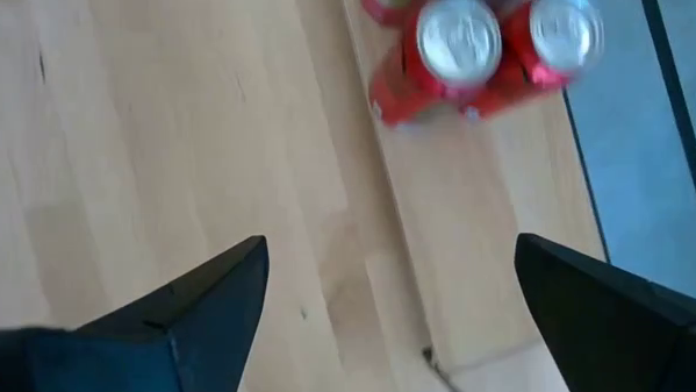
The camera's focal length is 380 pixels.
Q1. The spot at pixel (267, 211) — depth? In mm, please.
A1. 369 millimeters from the camera.

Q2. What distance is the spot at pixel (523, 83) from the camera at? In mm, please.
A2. Approximately 252 millimeters.

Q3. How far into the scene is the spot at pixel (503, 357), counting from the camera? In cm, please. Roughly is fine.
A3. It's roughly 36 centimeters from the lens.

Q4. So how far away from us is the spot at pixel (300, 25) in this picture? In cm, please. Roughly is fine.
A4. The camera is 38 centimeters from the spot at pixel (300, 25).

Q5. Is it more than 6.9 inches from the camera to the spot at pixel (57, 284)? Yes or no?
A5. Yes

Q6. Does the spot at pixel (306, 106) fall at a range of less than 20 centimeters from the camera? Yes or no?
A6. No

